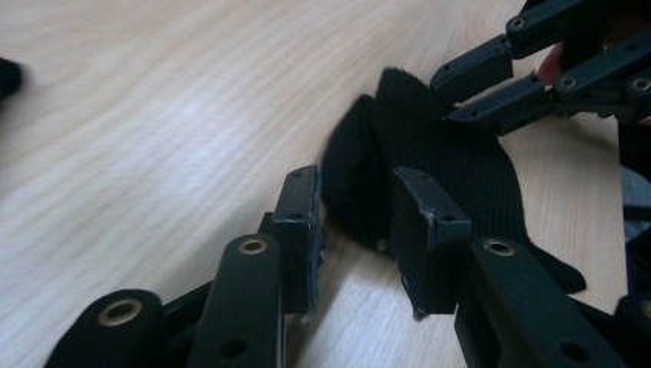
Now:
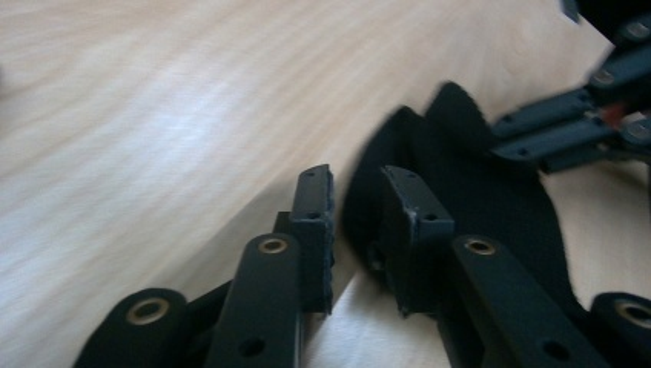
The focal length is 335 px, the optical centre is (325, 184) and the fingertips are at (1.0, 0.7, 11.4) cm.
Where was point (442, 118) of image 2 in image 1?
[396, 100]
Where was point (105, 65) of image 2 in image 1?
[110, 66]
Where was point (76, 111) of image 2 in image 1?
[87, 103]
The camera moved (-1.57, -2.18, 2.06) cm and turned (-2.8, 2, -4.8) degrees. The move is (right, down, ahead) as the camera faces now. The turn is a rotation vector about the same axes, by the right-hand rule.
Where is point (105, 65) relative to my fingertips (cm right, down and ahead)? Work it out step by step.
In image 1: (110, 66)
Lens distortion: small
Without the rotation = (110, 66) rotated by (2.8, -2, 4.8) degrees = (100, 25)
Shift in y = 25 − 65 = -40 px
Pixels from centre = 25 − 184 = -159 px
Depth = (focal length × move down − pixels from centre × move ahead) / shift = (335 × (-2.18) − (-159) × 2.06) / (-40) = (-730.3 − (-327.54)) / (-40) = -402.76 / (-40) = 10.1 cm
Right of the camera = (x − centre x) × depth / focal length = (105 − 325) × 10.1 / 335 = -6.6 cm
Down from the camera = (y − centre y) × depth / focal length = (65 − 184) × 10.1 / 335 = -3.6 cm
From the fingertips = (right, down, depth) − fingertips = (-6.6, -3.6, 10.1) − (1.0, 0.7, 11.4) = (-7.6, -4.3, -1.3) cm
If I closed now, would that point be between the fingertips? no
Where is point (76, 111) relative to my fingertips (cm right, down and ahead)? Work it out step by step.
In image 1: (87, 103)
Lens distortion: small
Without the rotation = (87, 103) rotated by (2.8, -2, 4.8) degrees = (74, 62)
Shift in y = 62 − 111 = -49 px
Pixels from centre = 62 − 184 = -122 px
Depth = (focal length × move down − pixels from centre × move ahead) / shift = (335 × (-2.18) − (-122) × 2.06) / (-49) = (-730.3 − (-251.32)) / (-49) = -478.98 / (-49) = 9.8 cm
Right of the camera = (x − centre x) × depth / focal length = (76 − 325) × 9.8 / 335 = -7.3 cm
Down from the camera = (y − centre y) × depth / focal length = (111 − 184) × 9.8 / 335 = -2.1 cm
From the fingertips = (right, down, depth) − fingertips = (-7.3, -2.1, 9.8) − (1.0, 0.7, 11.4) = (-8.3, -2.8, -1.6) cm
If I closed now, would that point be between the fingertips? no
